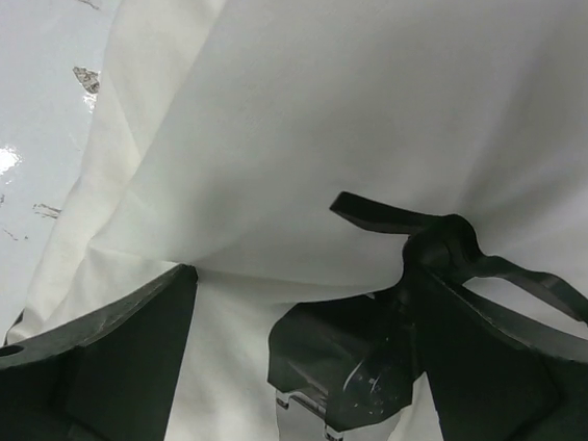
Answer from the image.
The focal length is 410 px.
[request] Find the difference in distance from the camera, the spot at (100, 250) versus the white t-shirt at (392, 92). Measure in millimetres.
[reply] 29 millimeters
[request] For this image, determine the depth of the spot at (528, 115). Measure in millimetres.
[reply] 129 millimeters
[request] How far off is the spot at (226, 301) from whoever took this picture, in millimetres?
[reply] 152 millimeters
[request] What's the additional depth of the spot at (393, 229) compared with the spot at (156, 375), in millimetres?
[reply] 26 millimeters
